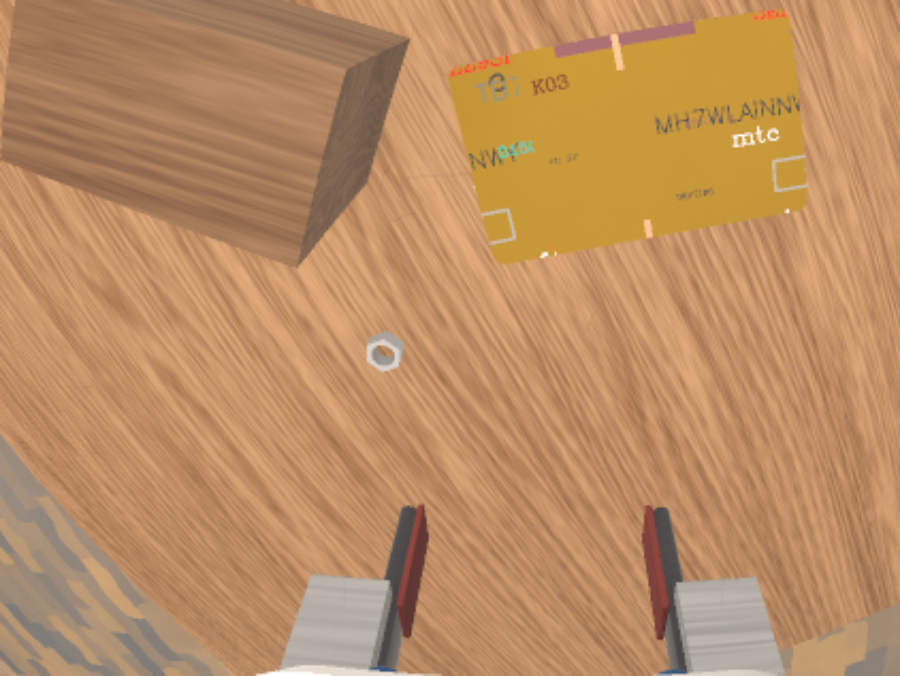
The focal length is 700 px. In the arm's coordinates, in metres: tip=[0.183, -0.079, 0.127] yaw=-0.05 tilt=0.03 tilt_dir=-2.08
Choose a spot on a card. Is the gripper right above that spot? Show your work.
Card: pixel (634, 135)
Going straight down, the gripper lands at: (542, 333)
Gap right in the image ≈ 0.023 m
Gap up in the image ≈ 0.057 m
Image right, in the arm's axes = (cos(yaw), sin(yaw)) = (cos(-0.05), sin(-0.05)) = (0.999, -0.050)
Image up, in the arm's axes = (-sin(yaw), cos(yaw)) = (0.050, 0.999)
Move = gap right * image right + gap up * image up = 0.023 * (0.999, -0.050) + 0.057 * (0.050, 0.999) = (0.026, 0.056) m
New position = tip + move = (0.183, -0.079) + (0.026, 0.056) = (0.209, -0.023) m
Distance to move = sqrt(0.026^2 + 0.056^2) = 0.062 m
Lined up (within 0.02 m)? 0.062 >= 0.02, so no
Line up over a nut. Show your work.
Nut: pixel (378, 357)
Going straight down, the gripper lands at: (542, 333)
Gap right in the image ≈ -0.048 m
Gap up in the image ≈ -0.007 m
Image right, in the arm's axes = (cos(yaw), sin(yaw)) = (cos(-0.05), sin(-0.05)) = (0.999, -0.050)
Image up, in the arm's axes = (-sin(yaw), cos(yaw)) = (0.050, 0.999)
Move = gap right * image right + gap up * image up = -0.048 * (0.999, -0.050) + (-0.007) * (0.050, 0.999) = (-0.048, -0.005) m
New position = tip + move = (0.183, -0.079) + (-0.048, -0.005) = (0.135, -0.084) m
Distance to move = sqrt((-0.048)^2 + (-0.005)^2) = 0.048 m
Lined up to begin with (within 0.02 m)? 0.048 >= 0.02, so no
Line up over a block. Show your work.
Block: pixel (197, 103)
Going straight down, the gripper lands at: (542, 333)
Gap right in the image ≈ -0.062 m
Gap up in the image ≈ 0.078 m
Image right, in the arm's axes = (cos(yaw), sin(yaw)) = (cos(-0.05), sin(-0.05)) = (0.999, -0.050)
Image up, in the arm's axes = (-sin(yaw), cos(yaw)) = (0.050, 0.999)
Move = gap right * image right + gap up * image up = -0.062 * (0.999, -0.050) + 0.078 * (0.050, 0.999) = (-0.058, 0.081) m
New position = tip + move = (0.183, -0.079) + (-0.058, 0.081) = (0.125, 0.002) m
Distance to move = sqrt((-0.058)^2 + 0.081^2) = 0.100 m
Lined up to begin with (within 0.02 m)? 0.100 >= 0.02, so no
